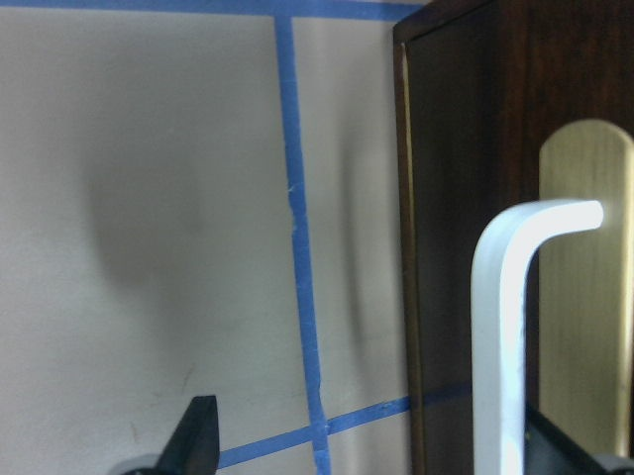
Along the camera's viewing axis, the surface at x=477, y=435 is 142mm out.
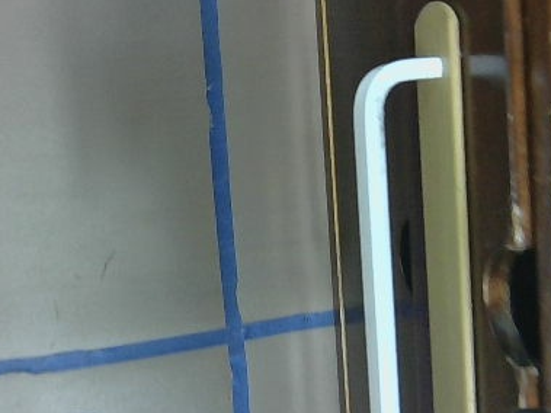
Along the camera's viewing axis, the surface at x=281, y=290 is 426mm out.
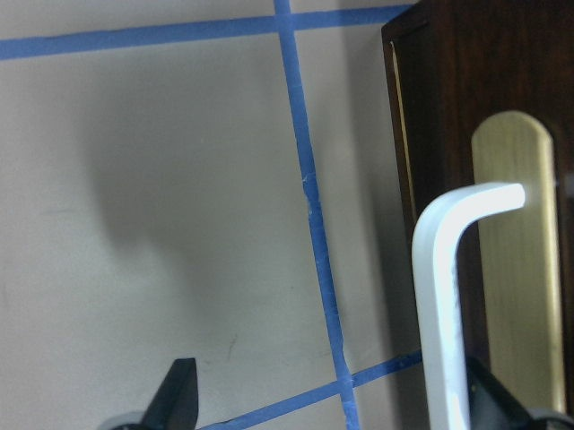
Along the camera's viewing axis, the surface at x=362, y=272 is 303mm out.
